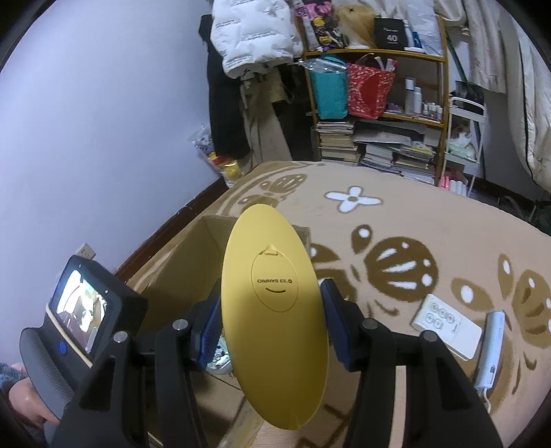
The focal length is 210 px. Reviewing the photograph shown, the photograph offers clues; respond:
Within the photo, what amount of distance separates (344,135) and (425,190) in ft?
2.357

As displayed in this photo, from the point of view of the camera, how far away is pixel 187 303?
0.251m

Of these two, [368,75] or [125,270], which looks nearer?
[368,75]

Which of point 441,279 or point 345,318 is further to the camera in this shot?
point 441,279

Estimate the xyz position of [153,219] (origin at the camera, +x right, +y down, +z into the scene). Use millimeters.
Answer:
(-700, -55, 1075)

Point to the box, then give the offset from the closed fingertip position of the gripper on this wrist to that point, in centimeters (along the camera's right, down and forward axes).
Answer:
[172,275], offset (-12.3, 1.9, 9.7)

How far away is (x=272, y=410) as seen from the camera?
71 mm

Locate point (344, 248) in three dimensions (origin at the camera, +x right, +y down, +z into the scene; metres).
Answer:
(0.106, 0.031, 0.314)

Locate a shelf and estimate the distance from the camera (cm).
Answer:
[406,118], 76.3 cm

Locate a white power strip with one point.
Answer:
(447, 325)

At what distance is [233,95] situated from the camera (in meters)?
0.886

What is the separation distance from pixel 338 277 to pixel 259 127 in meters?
0.992

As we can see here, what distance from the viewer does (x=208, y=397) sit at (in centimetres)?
18.8

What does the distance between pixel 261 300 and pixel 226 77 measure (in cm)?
107.6

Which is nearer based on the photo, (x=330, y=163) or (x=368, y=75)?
(x=330, y=163)

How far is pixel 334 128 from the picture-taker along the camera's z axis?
0.971 meters

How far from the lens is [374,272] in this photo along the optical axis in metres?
0.276

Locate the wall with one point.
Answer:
(103,120)

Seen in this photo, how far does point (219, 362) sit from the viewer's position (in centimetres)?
18.9

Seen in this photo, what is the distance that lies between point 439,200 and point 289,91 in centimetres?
100.1

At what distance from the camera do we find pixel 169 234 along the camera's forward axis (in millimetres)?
1161
